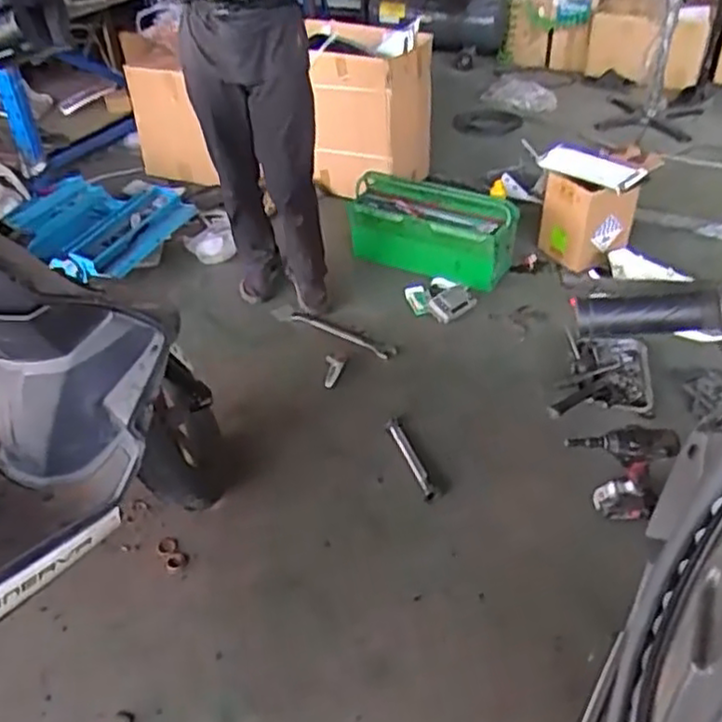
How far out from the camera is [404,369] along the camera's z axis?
2.10 meters

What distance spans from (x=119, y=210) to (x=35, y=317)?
166.2 centimetres

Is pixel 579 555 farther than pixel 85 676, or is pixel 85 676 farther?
pixel 579 555

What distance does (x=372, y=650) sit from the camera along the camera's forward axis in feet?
4.87

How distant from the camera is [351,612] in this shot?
154.7cm

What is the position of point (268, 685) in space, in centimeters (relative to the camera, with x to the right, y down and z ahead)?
(-18.3, 64.3, 141.8)

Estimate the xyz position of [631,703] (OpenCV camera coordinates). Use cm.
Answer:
(21.0, 26.7, 55.6)

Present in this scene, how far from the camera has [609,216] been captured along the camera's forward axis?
2.42 m

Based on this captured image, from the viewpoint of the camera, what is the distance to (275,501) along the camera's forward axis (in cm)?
177.9

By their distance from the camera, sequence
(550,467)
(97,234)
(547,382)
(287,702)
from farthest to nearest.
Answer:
1. (97,234)
2. (547,382)
3. (550,467)
4. (287,702)

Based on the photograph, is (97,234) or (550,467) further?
(97,234)

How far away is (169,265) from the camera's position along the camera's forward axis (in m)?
2.60

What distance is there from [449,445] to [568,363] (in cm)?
47.0

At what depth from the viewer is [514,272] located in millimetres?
2598

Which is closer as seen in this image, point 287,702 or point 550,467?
point 287,702

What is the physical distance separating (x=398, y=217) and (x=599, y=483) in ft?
3.89

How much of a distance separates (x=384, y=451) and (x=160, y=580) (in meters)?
0.64

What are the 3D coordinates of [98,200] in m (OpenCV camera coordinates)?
(-0.964, -0.589, 2.625)

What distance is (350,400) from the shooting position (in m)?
2.04

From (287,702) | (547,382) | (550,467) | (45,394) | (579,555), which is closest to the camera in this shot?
(45,394)

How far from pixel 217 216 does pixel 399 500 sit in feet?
4.88

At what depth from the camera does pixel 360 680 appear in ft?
4.71

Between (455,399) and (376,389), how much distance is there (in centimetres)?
22.6
